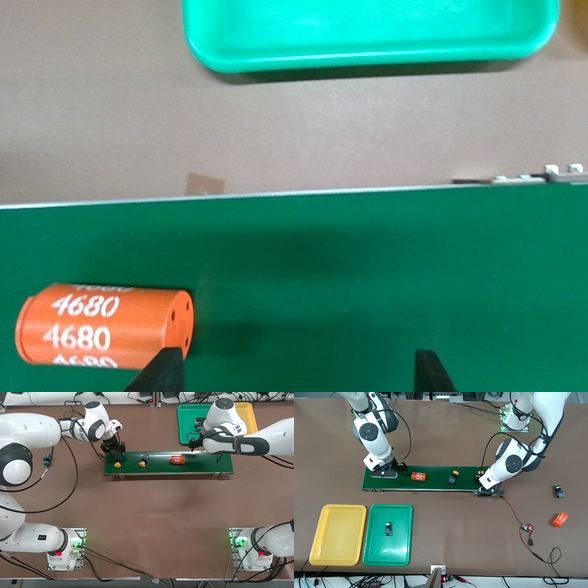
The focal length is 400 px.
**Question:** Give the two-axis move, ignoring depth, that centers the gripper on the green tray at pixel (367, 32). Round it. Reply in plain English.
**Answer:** To point right at the green tray at pixel (367, 32), I need to shift 4 centimetres to the right and 18 centimetres up.

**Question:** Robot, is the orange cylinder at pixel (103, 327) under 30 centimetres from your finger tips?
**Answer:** Yes.

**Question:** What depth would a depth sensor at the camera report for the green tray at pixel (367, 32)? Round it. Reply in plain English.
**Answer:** The green tray at pixel (367, 32) is at a depth of 29 centimetres.

